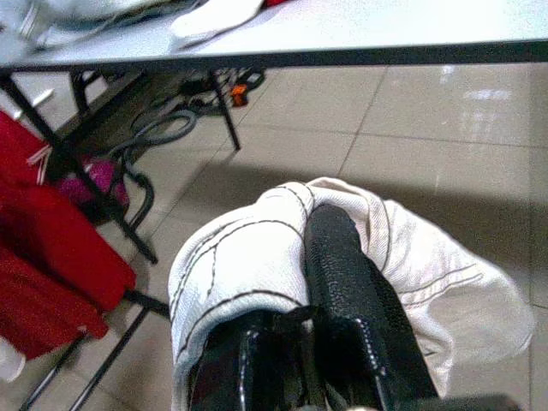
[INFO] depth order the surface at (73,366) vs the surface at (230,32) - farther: The surface at (73,366).
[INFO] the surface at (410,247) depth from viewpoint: 0.109 meters.
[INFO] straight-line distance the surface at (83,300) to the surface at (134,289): 0.201 meters.
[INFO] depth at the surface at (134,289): 0.978 meters.
